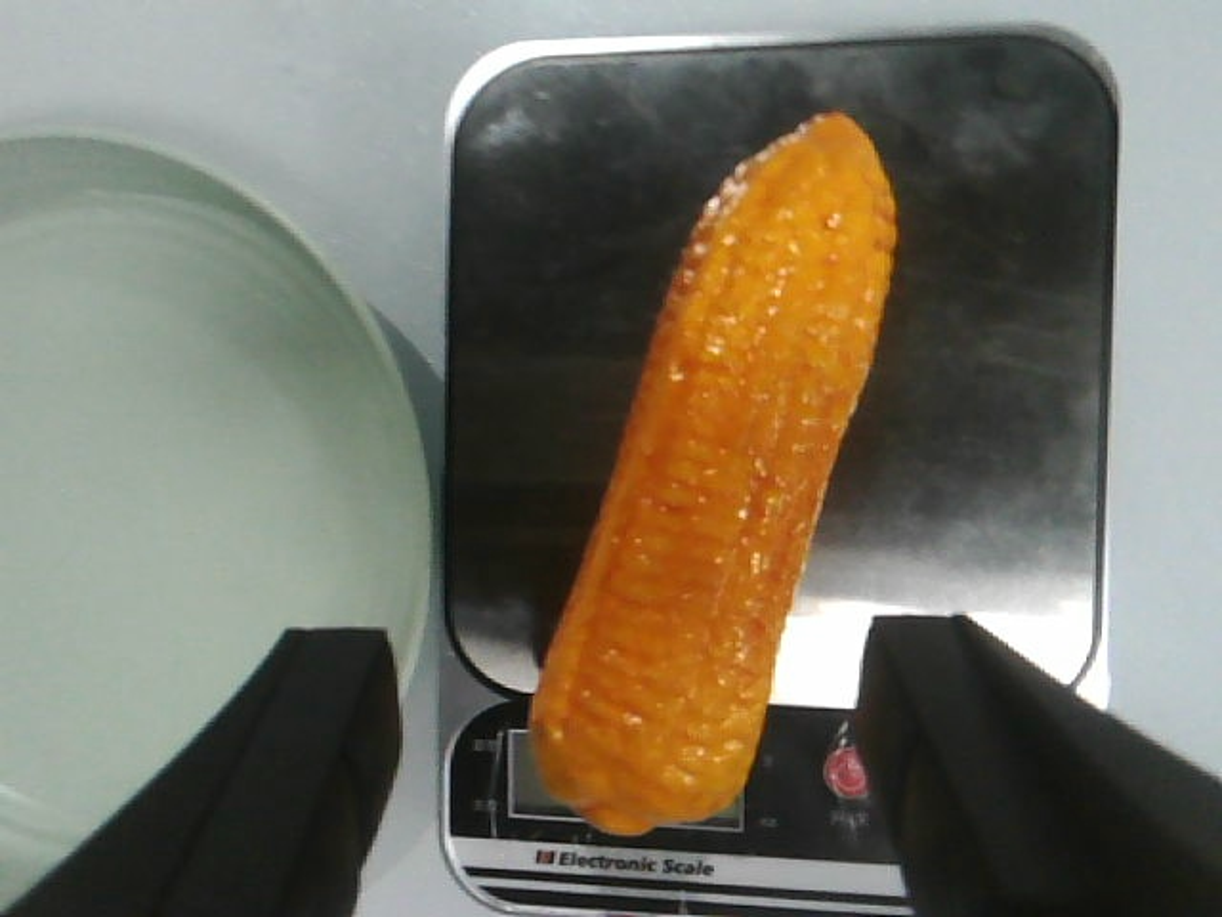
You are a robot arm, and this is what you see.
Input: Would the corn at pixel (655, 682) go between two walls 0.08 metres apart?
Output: yes
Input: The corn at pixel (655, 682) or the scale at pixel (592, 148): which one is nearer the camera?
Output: the corn
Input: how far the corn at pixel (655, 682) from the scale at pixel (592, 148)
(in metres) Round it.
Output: 0.11 metres
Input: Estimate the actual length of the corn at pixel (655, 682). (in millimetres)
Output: 134 millimetres
